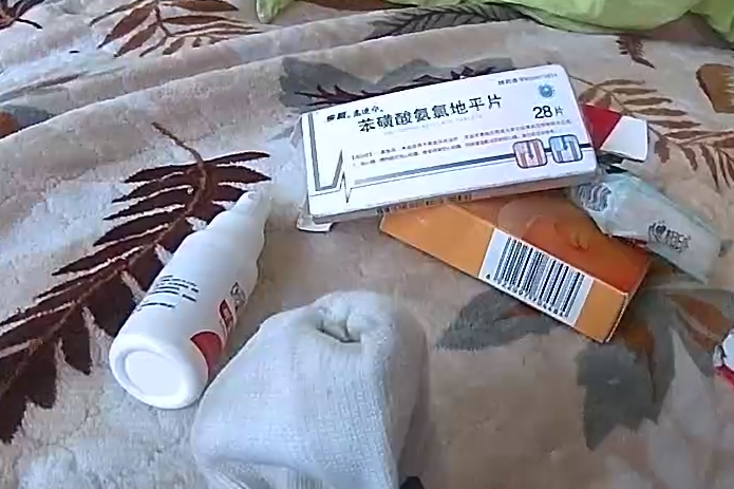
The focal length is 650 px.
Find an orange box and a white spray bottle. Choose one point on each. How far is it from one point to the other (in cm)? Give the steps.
Orange box: pixel (529, 267), depth ≈ 23.0 cm
White spray bottle: pixel (191, 304), depth ≈ 18.8 cm
Difference across the image ≈ 11.5 cm
Depth difference = 23.0 - 18.8 = 4.2 cm
Straight-line distance = sqrt(difference across the image^2 + depth difference^2) = sqrt(11.5^2 + 4.2^2) = 12.2 cm
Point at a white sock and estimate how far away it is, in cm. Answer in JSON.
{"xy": [318, 410], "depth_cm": 9.8}
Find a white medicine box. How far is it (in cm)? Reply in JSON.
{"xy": [450, 140], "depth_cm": 23.4}
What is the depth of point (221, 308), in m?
0.196
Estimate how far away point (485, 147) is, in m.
0.230
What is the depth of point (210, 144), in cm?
29.7
